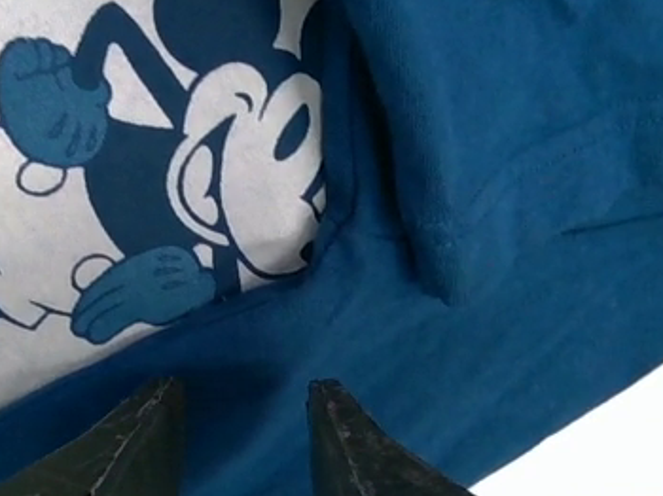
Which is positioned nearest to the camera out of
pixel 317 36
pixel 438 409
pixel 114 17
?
pixel 114 17

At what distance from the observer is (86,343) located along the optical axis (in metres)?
0.149

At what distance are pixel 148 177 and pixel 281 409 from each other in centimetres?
6.1

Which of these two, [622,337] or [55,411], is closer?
[55,411]

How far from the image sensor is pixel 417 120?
14.9 centimetres

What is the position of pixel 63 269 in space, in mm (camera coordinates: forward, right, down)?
(143, -53, 4)

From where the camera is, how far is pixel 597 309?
0.213 meters

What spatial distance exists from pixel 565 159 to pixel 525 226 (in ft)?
0.065

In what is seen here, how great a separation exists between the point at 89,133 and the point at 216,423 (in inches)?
2.67

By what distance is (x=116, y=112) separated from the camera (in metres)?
0.143

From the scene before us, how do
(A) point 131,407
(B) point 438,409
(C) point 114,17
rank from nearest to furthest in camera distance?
(A) point 131,407 → (C) point 114,17 → (B) point 438,409

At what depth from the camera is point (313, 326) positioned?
167 millimetres

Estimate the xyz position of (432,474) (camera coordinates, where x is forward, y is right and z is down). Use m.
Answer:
(0.093, 0.013, 0.029)

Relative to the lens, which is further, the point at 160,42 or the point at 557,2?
the point at 557,2

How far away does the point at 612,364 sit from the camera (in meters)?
0.223

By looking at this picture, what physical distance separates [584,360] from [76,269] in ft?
0.479

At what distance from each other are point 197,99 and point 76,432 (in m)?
0.073

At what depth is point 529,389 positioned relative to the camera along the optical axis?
0.210 m

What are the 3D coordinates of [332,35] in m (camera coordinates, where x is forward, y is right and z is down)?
(0.159, 0.000, -0.044)

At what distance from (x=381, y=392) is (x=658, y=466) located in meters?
0.133

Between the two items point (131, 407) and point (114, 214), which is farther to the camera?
point (114, 214)

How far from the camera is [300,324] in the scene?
0.543 ft

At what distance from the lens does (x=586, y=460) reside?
9.47 inches
